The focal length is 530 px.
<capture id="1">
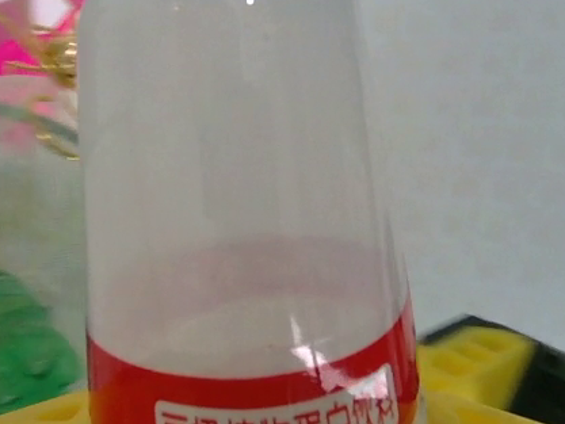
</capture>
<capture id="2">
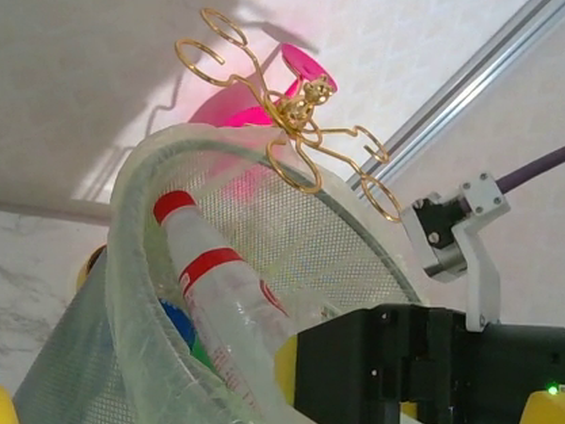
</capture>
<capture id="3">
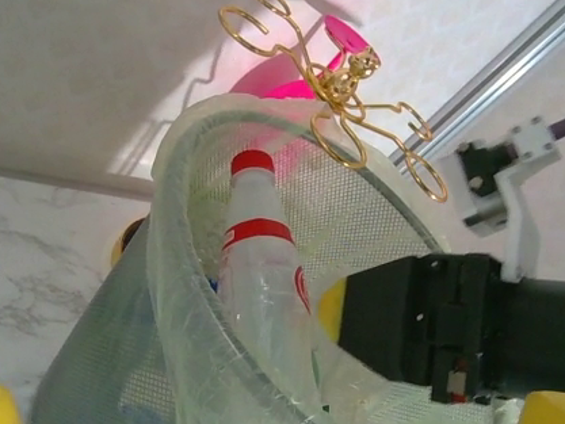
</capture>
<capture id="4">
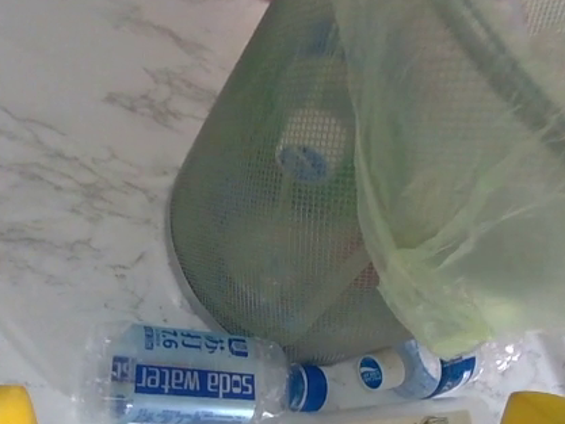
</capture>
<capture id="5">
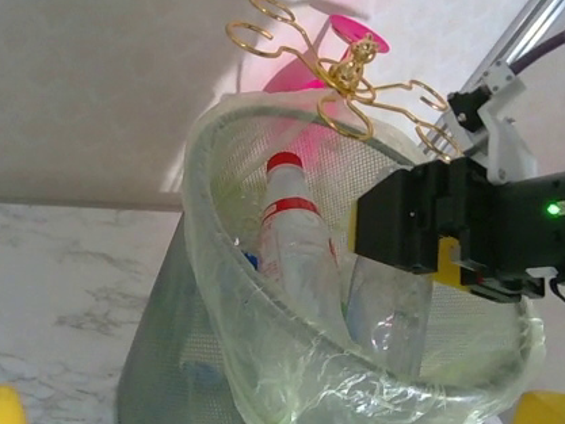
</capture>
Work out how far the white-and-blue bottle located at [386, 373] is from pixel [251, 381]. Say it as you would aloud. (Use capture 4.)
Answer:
twelve centimetres
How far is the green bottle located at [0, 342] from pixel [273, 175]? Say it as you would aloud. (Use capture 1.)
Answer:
thirty-one centimetres
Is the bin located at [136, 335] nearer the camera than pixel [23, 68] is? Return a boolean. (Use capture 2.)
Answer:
true
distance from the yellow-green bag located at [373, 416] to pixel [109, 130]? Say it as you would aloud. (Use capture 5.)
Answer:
forty-eight centimetres
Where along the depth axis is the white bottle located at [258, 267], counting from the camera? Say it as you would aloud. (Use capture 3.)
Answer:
thirty-one centimetres
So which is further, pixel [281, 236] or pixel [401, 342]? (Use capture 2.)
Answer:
pixel [281, 236]
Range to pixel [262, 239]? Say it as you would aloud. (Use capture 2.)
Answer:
forty-six centimetres
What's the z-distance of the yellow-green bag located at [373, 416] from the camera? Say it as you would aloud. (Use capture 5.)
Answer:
twenty-six centimetres
